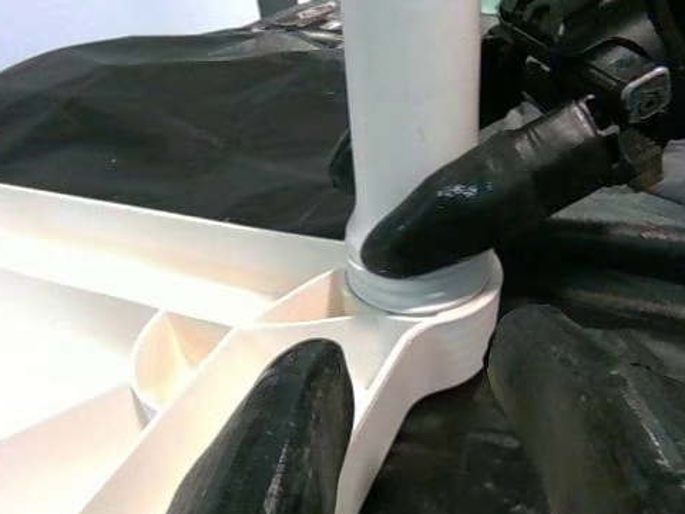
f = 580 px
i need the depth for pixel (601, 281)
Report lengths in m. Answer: 0.186m
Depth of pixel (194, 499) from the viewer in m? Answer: 0.060m
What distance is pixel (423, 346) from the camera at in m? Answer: 0.155m
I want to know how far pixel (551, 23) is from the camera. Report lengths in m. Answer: 0.152m
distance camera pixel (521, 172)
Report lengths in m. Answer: 0.143m
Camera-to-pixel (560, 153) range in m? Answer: 0.142m
